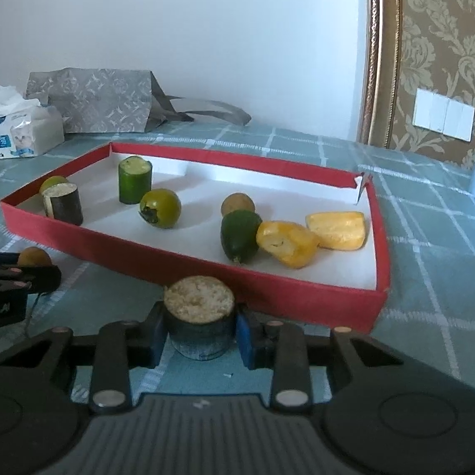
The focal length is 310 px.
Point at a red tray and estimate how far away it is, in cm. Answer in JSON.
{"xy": [275, 295], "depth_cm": 16.8}
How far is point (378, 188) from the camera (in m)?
0.362
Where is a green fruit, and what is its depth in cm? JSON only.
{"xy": [241, 225], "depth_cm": 22.3}
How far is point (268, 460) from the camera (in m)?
0.040
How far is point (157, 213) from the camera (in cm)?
24.8
